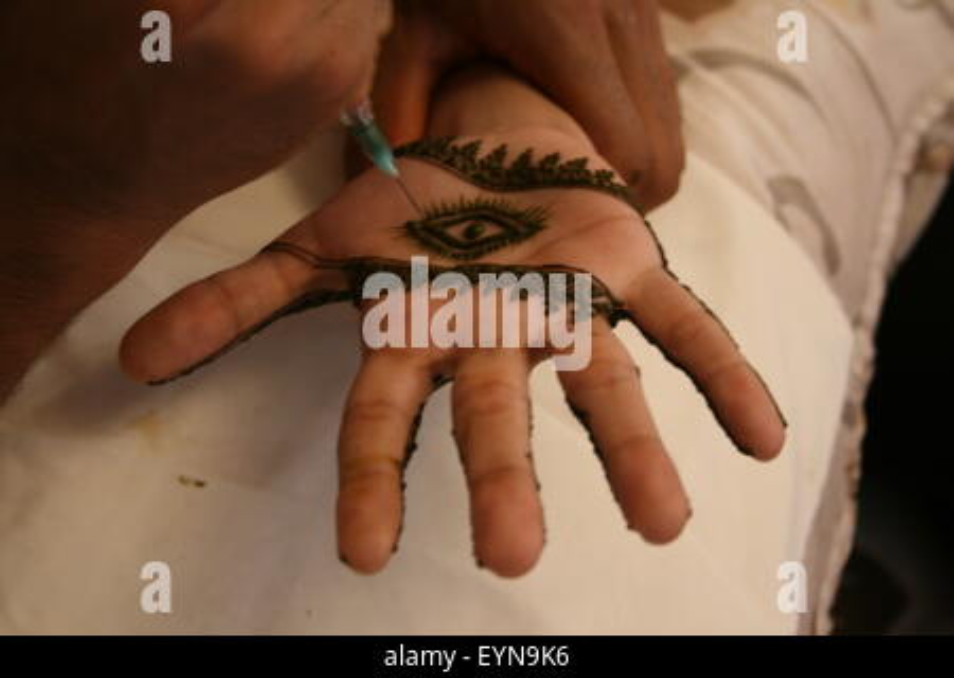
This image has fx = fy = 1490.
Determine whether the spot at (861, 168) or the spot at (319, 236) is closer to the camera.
The spot at (319, 236)
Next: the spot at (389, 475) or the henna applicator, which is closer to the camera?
The spot at (389, 475)
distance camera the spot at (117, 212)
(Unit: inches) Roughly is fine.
16 inches
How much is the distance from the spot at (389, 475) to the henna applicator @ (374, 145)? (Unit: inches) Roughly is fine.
5 inches
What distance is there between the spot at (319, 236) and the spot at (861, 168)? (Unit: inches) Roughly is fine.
11 inches
